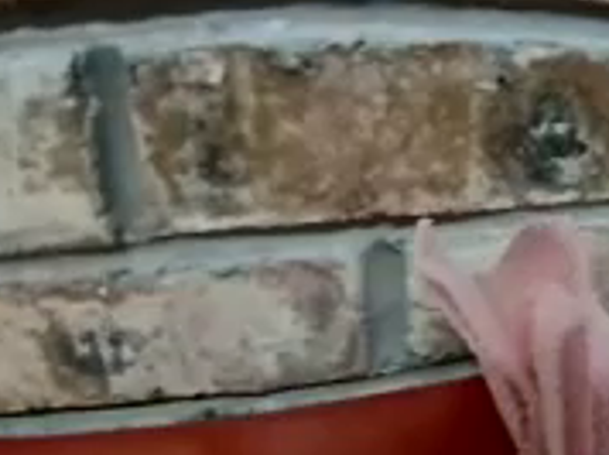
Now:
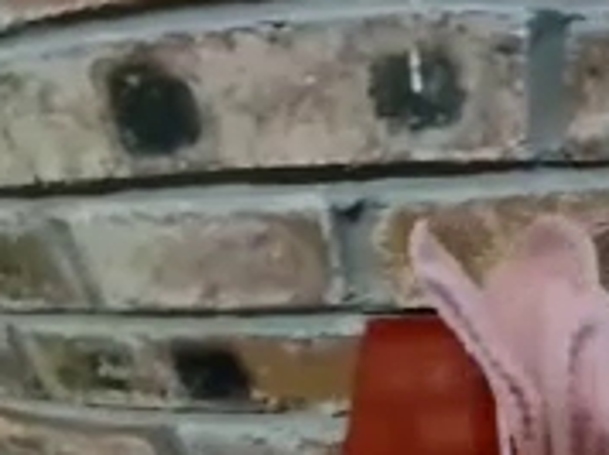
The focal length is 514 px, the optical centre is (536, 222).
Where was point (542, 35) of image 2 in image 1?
out of view
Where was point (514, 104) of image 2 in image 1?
out of view
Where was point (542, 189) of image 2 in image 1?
out of view
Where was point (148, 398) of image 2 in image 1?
out of view
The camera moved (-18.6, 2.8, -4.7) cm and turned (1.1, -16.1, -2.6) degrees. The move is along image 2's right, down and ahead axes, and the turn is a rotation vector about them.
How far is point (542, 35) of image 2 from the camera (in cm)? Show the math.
In image 1: out of view, so can't triangulate
Estimated depth ≈ 15.0 cm
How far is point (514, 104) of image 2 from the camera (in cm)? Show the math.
In image 1: out of view, so can't triangulate
Estimated depth ≈ 16.0 cm
